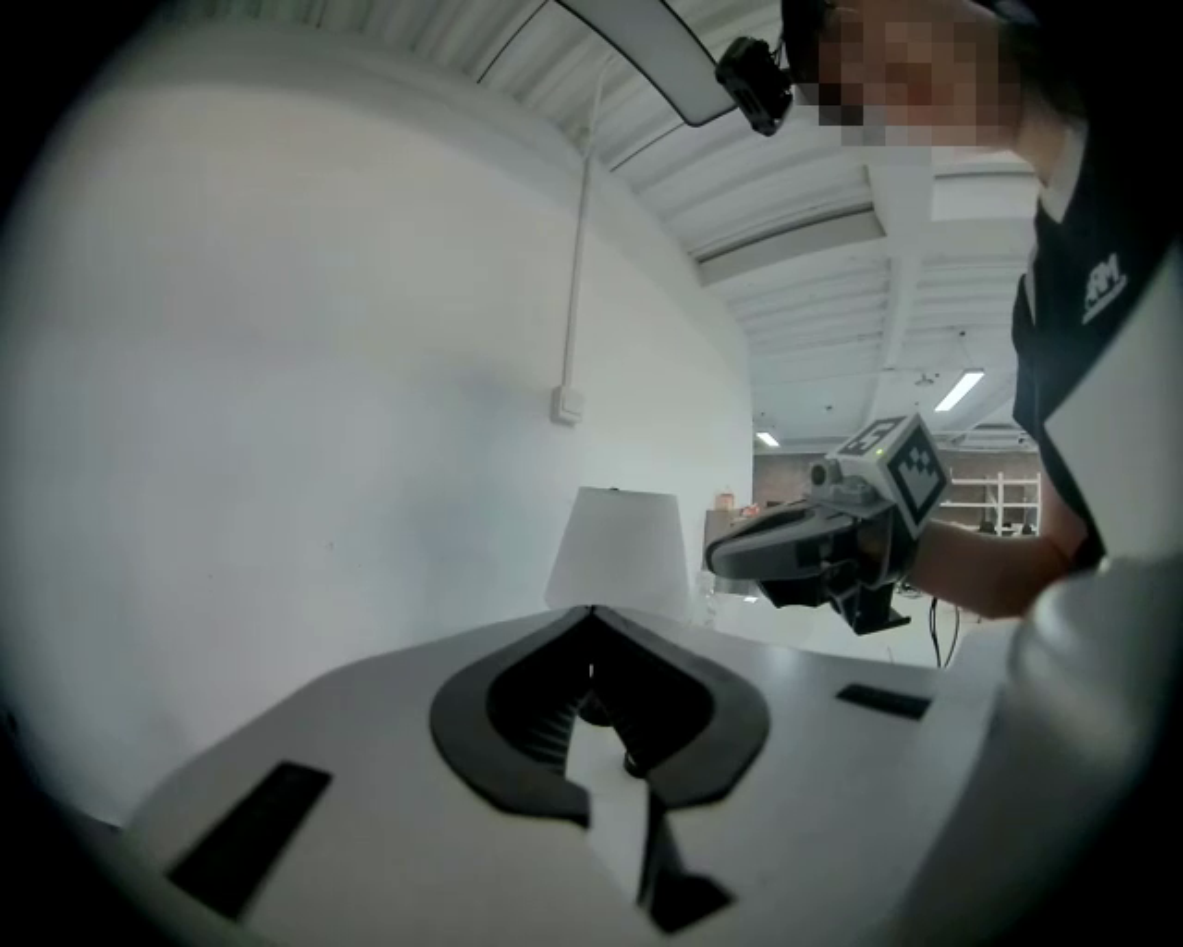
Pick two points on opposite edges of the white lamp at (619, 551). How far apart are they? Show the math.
Real span ≈ 16.6 cm
Opposite edges: (561, 546), (685, 558)
Span in the image = √((685 − 561)² + (558 − 546)²) = 125 px
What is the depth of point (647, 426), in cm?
107.0
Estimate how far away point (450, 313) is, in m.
0.564
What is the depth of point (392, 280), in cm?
46.8
